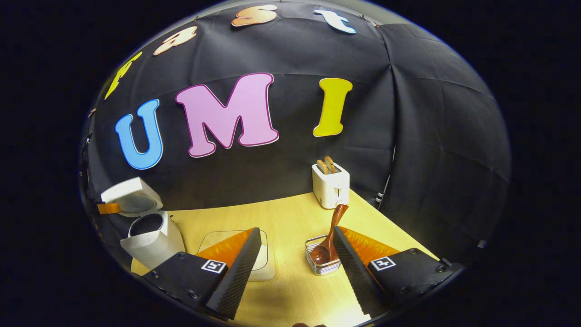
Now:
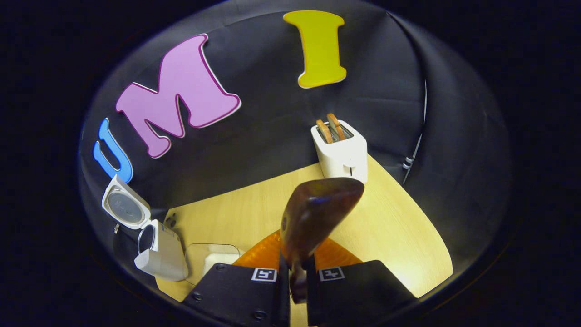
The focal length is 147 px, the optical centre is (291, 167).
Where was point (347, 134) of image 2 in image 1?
[337, 170]
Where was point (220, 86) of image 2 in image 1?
[270, 121]
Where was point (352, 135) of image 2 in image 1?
[340, 171]
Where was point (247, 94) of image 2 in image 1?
[282, 133]
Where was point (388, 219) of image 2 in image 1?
[365, 224]
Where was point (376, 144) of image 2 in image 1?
[356, 182]
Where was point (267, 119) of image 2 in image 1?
[288, 153]
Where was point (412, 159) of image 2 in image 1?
[383, 193]
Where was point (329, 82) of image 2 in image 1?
[331, 134]
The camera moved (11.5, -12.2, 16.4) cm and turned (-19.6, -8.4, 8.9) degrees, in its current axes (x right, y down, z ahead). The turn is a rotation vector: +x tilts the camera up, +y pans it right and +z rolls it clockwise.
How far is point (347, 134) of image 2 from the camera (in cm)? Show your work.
Same point in image 1: (337, 170)
Lens distortion: too large to triangulate
Estimated depth ≈ 39.6 cm
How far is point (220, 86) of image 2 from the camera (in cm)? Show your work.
Same point in image 1: (270, 121)
Lens distortion: too large to triangulate
Estimated depth ≈ 26.3 cm
